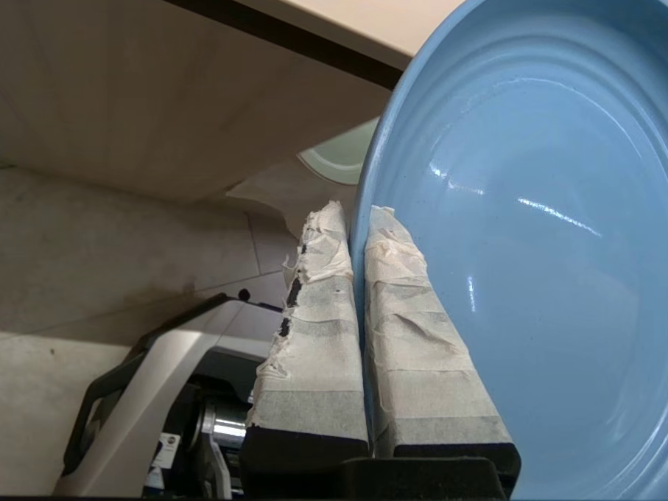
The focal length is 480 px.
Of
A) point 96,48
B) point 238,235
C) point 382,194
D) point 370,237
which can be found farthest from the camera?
point 238,235

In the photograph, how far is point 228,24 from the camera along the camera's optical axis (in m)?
0.223

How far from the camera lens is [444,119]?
0.493 feet

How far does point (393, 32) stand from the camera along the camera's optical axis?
221 mm

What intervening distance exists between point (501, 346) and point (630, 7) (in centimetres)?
11.6

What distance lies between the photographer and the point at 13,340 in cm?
88.3

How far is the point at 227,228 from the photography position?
42.22 inches

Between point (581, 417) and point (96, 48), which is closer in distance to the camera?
point (581, 417)

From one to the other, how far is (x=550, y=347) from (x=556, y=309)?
0.044 ft

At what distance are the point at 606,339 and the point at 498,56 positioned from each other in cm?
10.6

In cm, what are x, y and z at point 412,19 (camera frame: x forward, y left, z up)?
(22.5, -3.7, 10.8)

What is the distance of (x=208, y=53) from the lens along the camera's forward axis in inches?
10.05

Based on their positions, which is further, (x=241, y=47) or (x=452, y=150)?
(x=241, y=47)

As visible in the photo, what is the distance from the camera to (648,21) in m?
0.160

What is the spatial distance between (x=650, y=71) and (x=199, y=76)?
0.748 feet

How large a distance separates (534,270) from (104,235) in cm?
96.0

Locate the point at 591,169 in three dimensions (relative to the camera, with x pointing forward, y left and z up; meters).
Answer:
(0.174, -0.092, 0.029)

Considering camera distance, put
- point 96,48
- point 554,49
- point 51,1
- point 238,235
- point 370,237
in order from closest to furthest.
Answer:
point 370,237, point 554,49, point 51,1, point 96,48, point 238,235

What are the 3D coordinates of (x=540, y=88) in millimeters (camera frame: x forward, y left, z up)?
(164, -69, 54)

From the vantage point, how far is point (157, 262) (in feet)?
3.299

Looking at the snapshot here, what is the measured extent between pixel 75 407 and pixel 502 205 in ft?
3.304

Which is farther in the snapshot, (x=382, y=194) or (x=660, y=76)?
(x=660, y=76)

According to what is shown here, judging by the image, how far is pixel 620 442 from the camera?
17.0 centimetres
